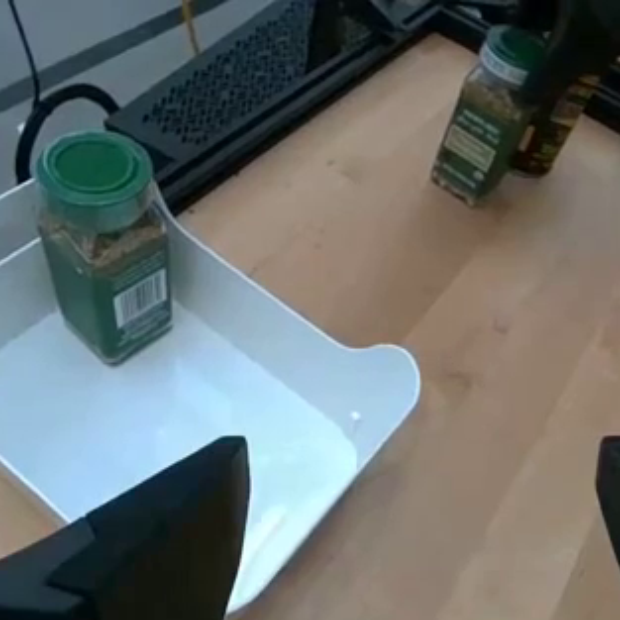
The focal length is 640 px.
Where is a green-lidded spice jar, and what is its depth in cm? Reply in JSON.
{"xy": [490, 111], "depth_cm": 39.2}
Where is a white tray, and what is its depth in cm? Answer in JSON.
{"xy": [82, 424], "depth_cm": 30.6}
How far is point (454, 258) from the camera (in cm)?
42.5
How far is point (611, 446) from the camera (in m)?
0.104
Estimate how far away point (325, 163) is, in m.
0.450
